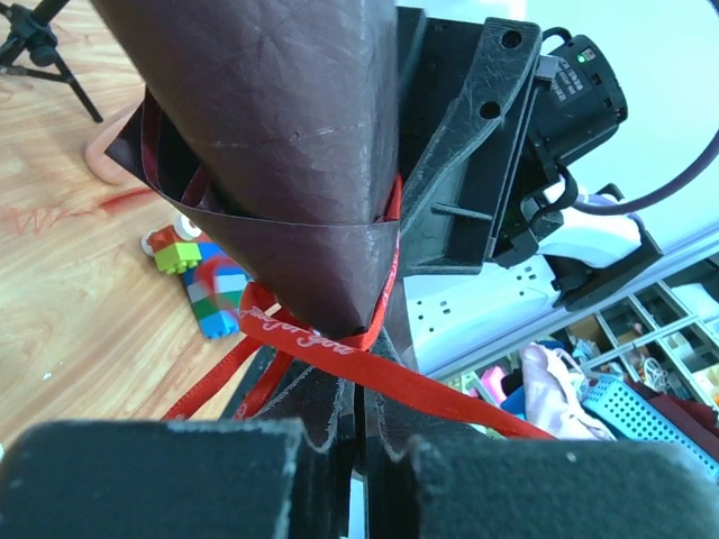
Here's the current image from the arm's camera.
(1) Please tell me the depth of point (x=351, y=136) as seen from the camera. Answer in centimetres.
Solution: 9.0 cm or so.
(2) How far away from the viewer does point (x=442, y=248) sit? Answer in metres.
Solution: Looks like 0.200 m.
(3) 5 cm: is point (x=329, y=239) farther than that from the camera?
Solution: Yes.
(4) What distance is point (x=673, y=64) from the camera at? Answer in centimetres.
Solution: 66.7 cm.
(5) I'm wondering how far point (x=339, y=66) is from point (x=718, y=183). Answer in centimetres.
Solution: ~85.3 cm
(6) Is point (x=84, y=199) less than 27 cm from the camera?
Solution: No.
